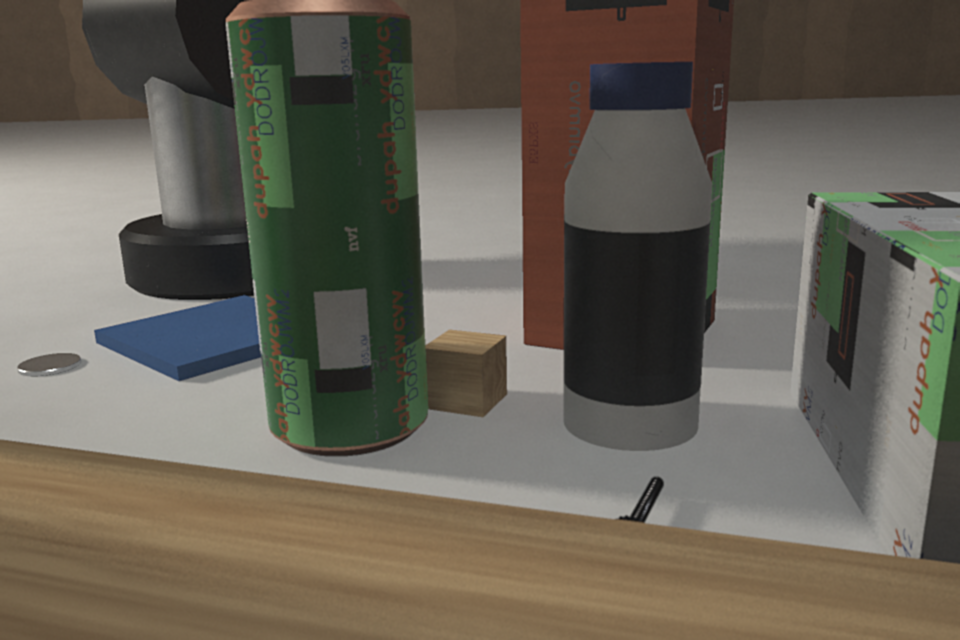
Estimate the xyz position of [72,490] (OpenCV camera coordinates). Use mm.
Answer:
(-100, 42, 201)

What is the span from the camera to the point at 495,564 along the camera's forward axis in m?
0.166

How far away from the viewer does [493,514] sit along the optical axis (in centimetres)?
18.6

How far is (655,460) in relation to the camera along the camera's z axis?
24.7cm

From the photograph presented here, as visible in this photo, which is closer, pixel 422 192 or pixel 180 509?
pixel 180 509

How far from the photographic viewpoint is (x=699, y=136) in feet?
1.027

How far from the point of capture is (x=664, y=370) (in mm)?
247

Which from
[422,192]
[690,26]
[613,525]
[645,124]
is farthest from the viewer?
[422,192]

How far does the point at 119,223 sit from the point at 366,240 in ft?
1.789

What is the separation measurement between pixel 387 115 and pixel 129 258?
27.9cm

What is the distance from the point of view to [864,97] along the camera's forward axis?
10.741 ft

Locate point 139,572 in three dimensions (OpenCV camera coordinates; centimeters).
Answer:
(-6.9, 5.2, 16.7)

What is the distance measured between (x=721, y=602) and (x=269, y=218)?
156mm

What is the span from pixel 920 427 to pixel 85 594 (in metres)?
0.176

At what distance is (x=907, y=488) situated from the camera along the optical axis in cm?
18.3

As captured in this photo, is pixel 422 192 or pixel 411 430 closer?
pixel 411 430

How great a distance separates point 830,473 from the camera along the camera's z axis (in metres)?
0.237
